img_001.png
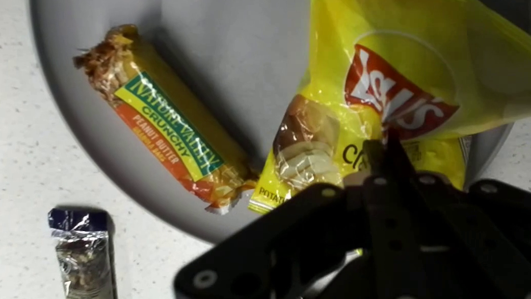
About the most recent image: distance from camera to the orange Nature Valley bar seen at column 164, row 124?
206 millimeters.

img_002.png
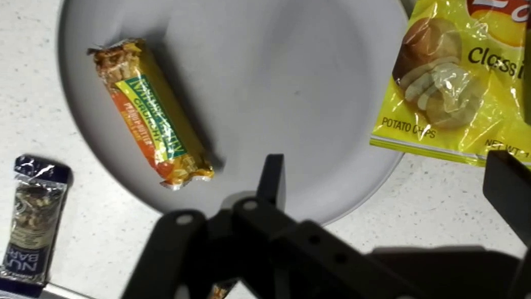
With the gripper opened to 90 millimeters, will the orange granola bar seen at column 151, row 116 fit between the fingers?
Yes.

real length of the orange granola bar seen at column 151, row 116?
117 millimeters.

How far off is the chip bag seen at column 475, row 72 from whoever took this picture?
218 millimeters.

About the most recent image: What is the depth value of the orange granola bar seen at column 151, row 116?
271 millimeters.

